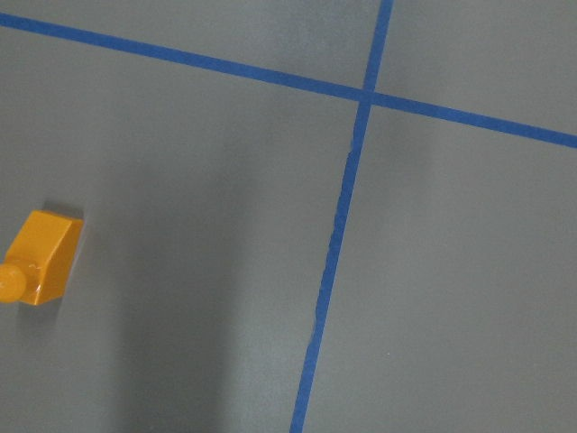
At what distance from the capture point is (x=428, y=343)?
339 mm

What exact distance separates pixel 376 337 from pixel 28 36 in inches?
14.37

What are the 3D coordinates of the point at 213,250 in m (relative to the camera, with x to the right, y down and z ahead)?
(-0.061, 0.028, 0.332)

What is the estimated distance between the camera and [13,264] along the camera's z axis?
281mm

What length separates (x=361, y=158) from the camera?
33.5cm

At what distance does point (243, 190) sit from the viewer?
33.3 centimetres

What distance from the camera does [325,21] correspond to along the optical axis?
33.3cm

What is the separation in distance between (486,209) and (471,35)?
14.2cm

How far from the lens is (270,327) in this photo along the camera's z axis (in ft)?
1.098

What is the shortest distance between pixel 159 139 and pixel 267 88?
0.095 m

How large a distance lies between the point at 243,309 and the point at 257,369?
0.049m

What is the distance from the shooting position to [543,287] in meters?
0.342

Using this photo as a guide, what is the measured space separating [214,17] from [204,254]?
0.618 ft

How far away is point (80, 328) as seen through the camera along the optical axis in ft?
1.082

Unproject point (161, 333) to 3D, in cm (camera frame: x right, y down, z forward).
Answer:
(-10.2, 9.4, 33.2)

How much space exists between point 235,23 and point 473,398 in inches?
14.14

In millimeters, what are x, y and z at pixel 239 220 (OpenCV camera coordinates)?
(-40, 4, 333)

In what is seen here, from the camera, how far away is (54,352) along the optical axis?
329 mm
